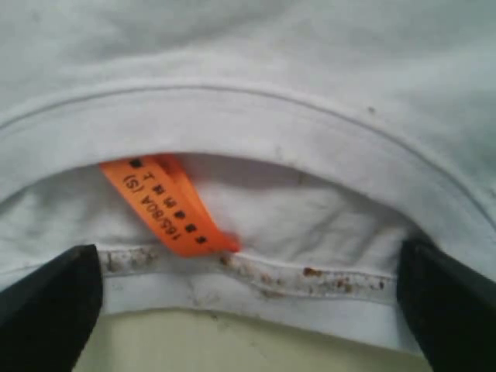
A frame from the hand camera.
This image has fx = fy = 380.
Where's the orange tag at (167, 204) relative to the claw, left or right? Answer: Left.
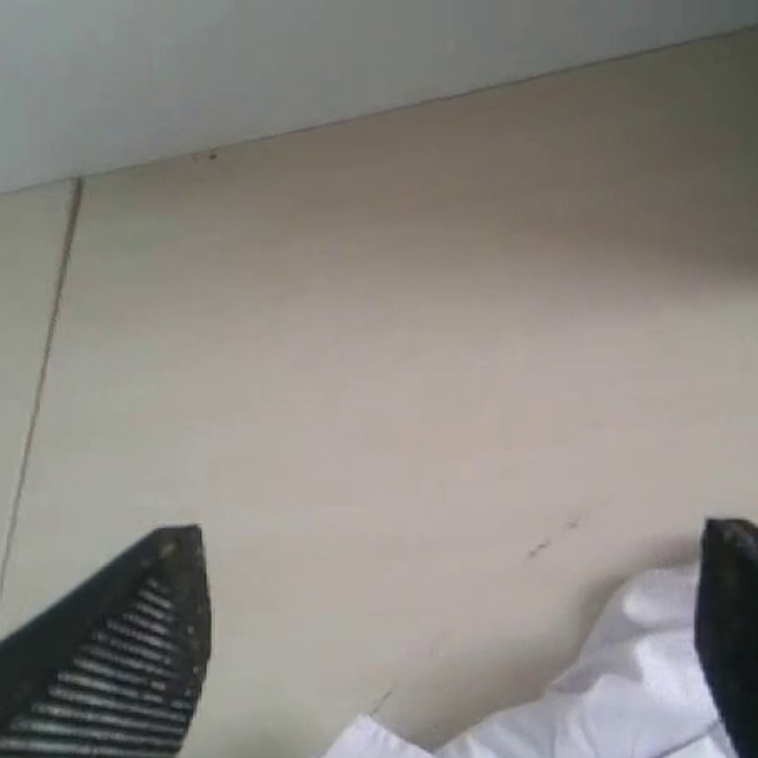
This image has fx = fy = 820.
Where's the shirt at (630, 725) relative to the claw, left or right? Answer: Right.
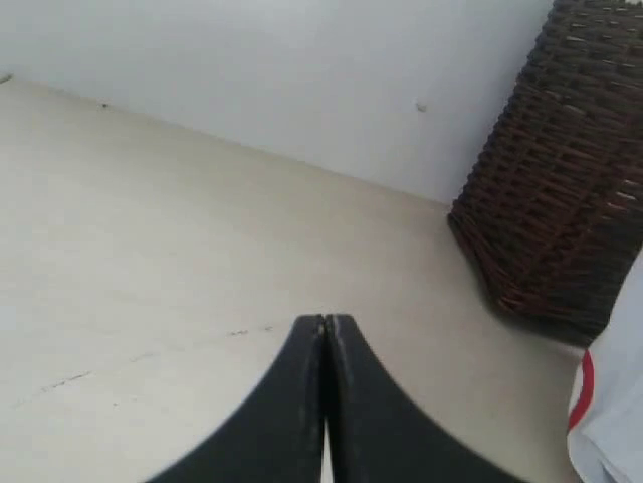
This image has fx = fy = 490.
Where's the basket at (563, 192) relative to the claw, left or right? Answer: Right.
